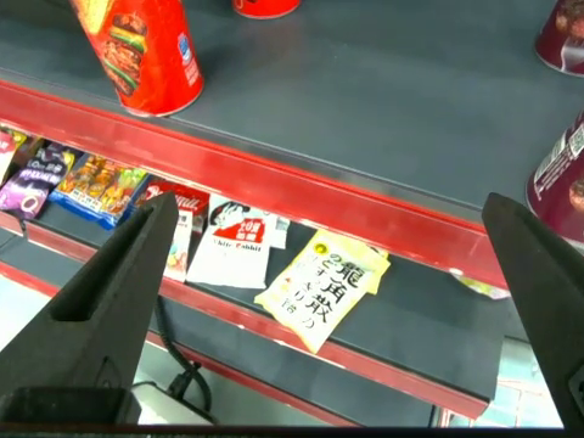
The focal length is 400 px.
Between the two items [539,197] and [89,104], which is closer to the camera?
[539,197]

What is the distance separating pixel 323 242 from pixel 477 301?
26.3 cm

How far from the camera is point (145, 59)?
25.8cm

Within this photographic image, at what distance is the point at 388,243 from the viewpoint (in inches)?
10.61

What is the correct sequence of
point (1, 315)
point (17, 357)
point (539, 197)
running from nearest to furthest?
point (17, 357)
point (539, 197)
point (1, 315)

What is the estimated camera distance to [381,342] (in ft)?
1.999

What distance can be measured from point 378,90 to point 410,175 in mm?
87

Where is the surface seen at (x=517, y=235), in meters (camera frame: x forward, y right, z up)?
(0.105, 0.060, -0.004)

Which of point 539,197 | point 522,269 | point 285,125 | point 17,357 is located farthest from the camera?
point 285,125

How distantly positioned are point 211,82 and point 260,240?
1.234 feet

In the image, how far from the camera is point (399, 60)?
32.7 centimetres

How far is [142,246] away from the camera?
0.096 meters

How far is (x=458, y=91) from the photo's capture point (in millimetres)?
303

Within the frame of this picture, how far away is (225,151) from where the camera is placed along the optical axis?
0.285 m

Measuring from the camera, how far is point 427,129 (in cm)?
28.1

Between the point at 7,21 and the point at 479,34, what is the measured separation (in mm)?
446

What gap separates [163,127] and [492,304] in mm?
565

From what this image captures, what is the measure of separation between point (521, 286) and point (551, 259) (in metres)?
0.015

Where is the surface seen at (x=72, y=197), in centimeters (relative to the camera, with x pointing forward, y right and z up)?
(75.2, -41.0, 4.0)

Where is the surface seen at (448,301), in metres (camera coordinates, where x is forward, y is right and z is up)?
(0.635, 0.249, -0.132)

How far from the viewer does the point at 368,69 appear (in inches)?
12.66

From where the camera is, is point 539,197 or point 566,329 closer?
point 566,329
